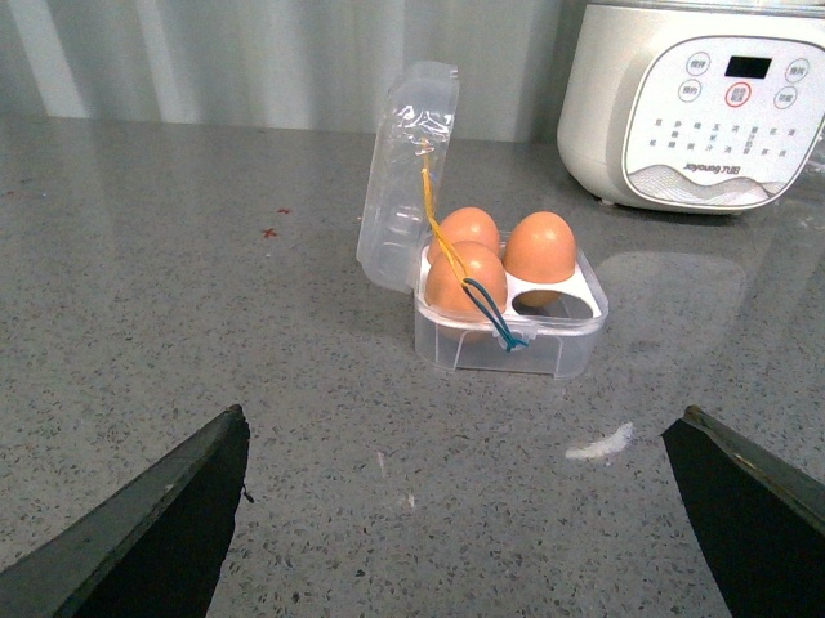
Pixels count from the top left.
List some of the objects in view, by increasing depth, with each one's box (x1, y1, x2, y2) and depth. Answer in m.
- clear plastic egg container: [415, 243, 608, 379]; 0.253 m
- brown egg: [425, 241, 508, 322]; 0.257 m
- brown egg: [427, 206, 500, 264]; 0.289 m
- brown egg: [503, 211, 576, 306]; 0.290 m
- white rice cooker: [558, 0, 825, 214]; 0.406 m

